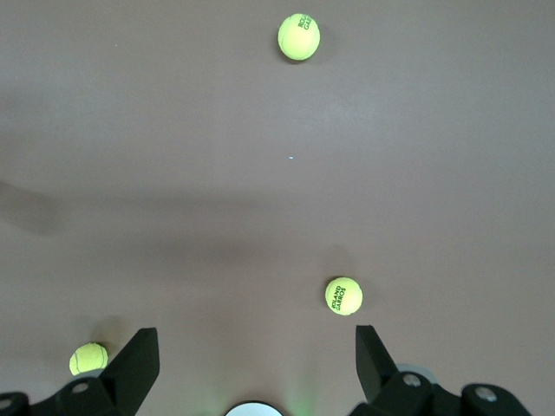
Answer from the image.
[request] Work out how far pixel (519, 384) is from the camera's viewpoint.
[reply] 0.700 m
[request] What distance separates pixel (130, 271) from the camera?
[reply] 0.665 m
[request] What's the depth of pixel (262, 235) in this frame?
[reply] 0.647 m
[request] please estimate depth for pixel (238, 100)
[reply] 0.601 m
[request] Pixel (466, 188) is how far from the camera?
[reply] 0.624 m
